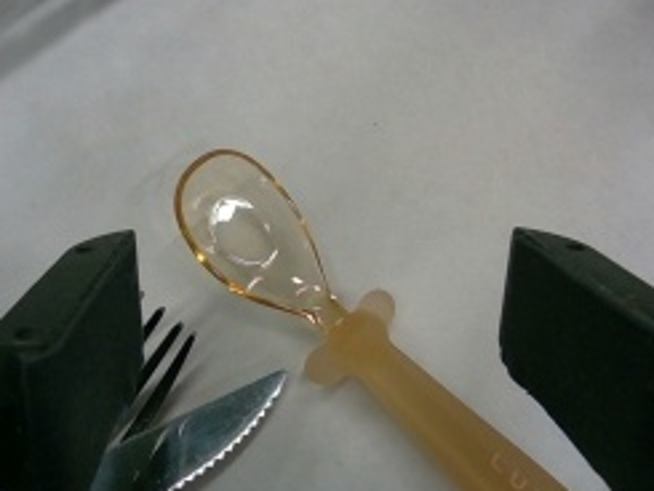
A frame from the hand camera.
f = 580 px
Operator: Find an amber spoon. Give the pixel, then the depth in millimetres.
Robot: column 353, row 334, 138 millimetres
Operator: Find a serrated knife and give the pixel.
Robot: column 198, row 438
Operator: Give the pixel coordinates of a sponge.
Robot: There isn't a sponge in this view.
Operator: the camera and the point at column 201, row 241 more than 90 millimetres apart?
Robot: yep
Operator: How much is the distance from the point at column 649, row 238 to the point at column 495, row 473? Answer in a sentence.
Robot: A string stretched from the point at column 649, row 238 to the point at column 495, row 473 would measure 90 millimetres.
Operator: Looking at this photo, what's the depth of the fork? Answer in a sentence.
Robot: From the lens, the fork is about 132 millimetres away.
